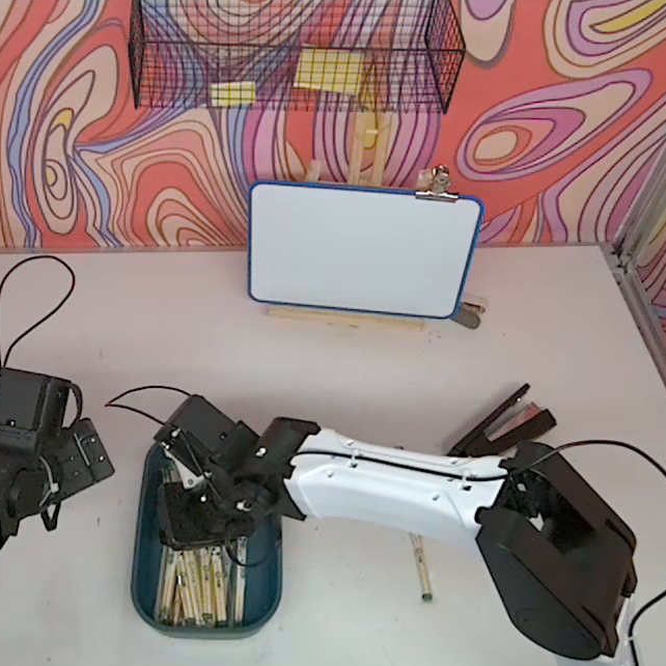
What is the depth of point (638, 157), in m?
1.14
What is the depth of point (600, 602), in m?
0.51
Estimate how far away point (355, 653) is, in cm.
84.2
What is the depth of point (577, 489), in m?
0.53
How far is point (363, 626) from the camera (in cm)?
86.7
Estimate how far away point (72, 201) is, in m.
1.20
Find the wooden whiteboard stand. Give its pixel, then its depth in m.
(367, 150), 0.936 m
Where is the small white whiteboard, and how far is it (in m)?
(377, 249), 0.999 m
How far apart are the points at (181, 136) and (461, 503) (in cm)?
74.2
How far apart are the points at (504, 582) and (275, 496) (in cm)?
20.3
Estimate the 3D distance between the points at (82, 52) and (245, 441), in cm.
59.2
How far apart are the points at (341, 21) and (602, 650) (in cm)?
78.1
